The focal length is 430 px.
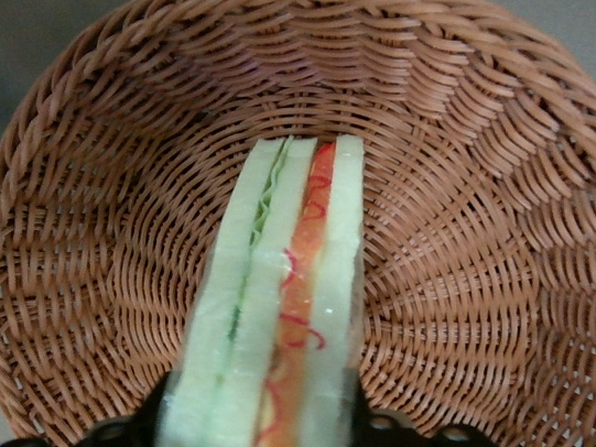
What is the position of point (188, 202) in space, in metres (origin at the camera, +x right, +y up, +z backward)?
(-0.053, 0.010, -0.213)

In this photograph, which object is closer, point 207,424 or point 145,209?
point 207,424

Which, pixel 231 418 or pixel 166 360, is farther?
pixel 166 360

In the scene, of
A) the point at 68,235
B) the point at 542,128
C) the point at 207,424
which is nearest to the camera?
the point at 207,424

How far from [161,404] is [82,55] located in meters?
0.131

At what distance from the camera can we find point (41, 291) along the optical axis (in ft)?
0.697

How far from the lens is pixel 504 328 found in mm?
187

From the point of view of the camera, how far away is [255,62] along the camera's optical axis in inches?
7.06

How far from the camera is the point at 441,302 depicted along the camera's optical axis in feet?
0.630

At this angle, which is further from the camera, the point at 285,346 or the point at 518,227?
the point at 518,227

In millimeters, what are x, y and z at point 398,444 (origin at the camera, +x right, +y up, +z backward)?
(25, -55, -102)

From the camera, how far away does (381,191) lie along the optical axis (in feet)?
0.627

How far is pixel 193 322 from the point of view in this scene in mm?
134

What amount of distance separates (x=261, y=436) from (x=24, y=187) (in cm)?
15.1

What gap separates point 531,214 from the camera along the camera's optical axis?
174 mm

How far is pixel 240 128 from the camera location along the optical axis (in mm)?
202

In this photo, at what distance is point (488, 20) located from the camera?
13.5 centimetres

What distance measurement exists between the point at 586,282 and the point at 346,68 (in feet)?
0.423

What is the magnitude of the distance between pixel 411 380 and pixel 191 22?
182 mm

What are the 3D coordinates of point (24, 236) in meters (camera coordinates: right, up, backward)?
(-0.124, -0.006, -0.200)

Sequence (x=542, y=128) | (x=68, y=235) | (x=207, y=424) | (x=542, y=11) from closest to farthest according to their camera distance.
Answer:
(x=207, y=424) < (x=542, y=128) < (x=542, y=11) < (x=68, y=235)

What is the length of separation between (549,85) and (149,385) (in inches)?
9.25

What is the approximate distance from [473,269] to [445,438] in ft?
0.327
